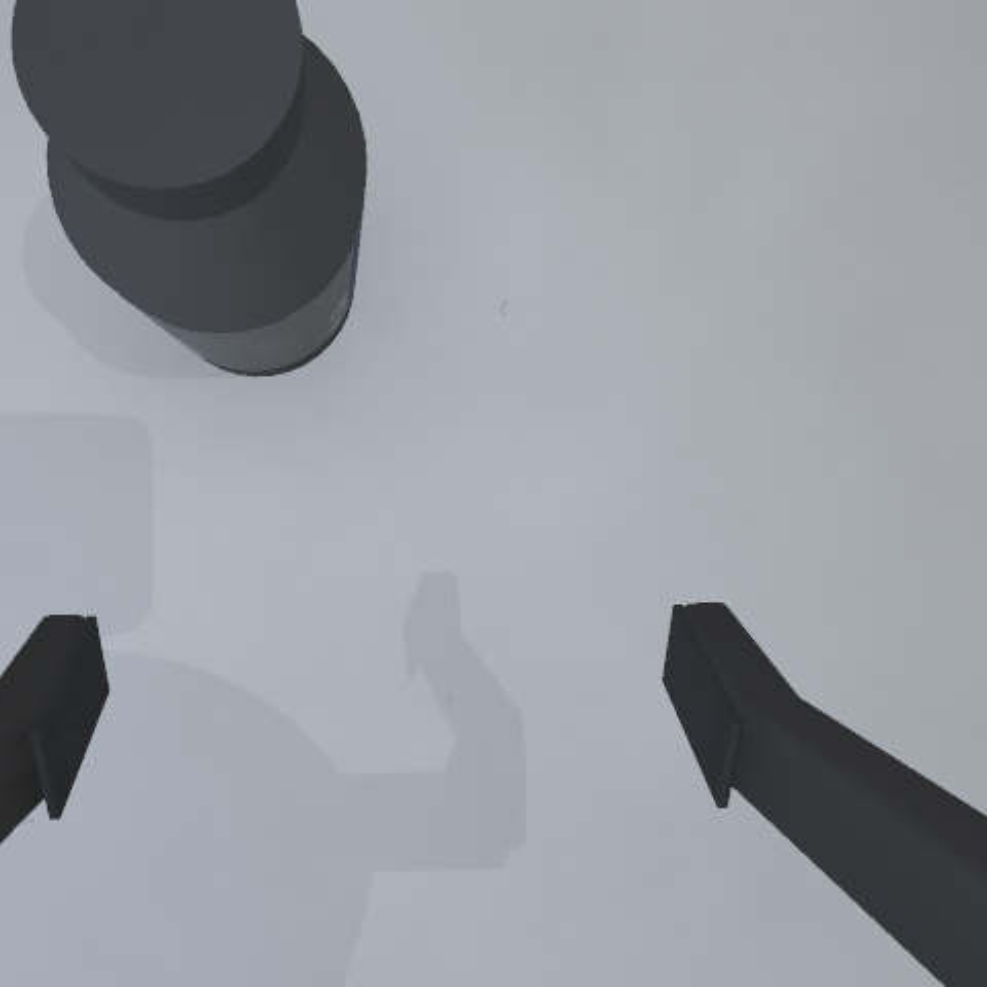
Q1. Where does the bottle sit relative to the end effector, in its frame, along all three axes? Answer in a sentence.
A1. It's 19 millimetres left, 54 millimetres up and 10 millimetres forward.

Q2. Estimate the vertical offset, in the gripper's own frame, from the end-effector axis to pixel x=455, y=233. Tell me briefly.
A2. 22 millimetres up in the tool frame.

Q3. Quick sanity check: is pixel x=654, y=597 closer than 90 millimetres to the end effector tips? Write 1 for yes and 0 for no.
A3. 0

